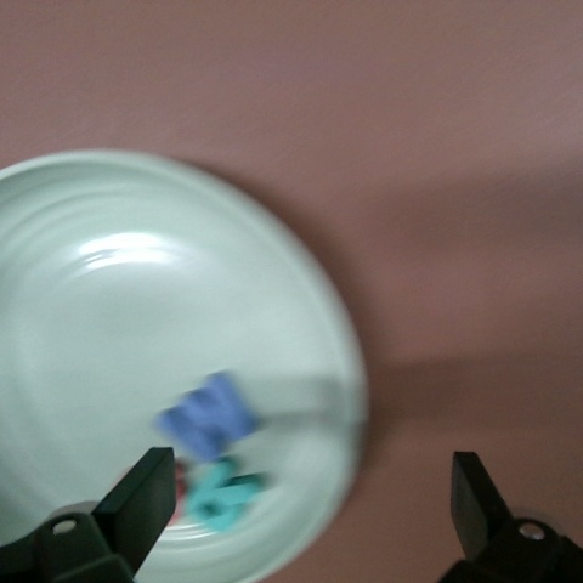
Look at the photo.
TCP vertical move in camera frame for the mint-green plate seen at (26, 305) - Up.
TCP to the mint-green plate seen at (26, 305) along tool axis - 5 centimetres.
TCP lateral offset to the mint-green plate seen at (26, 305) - 13 centimetres to the left.
